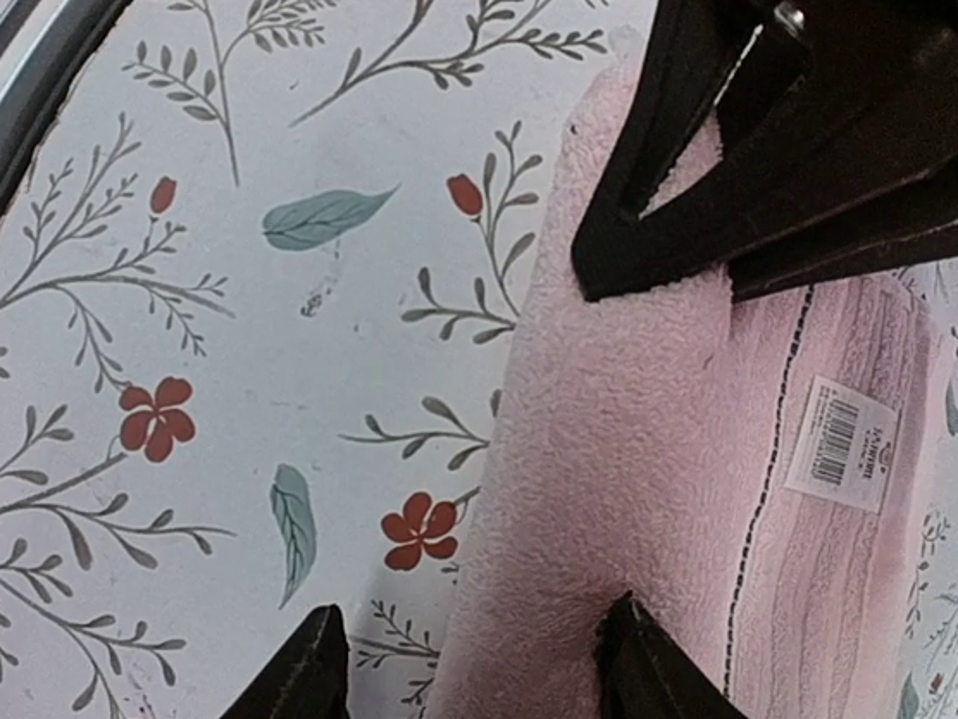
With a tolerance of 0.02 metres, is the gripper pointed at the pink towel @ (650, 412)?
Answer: no
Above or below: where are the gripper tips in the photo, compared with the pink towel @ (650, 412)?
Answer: below
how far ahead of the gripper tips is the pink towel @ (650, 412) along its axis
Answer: 20 millimetres
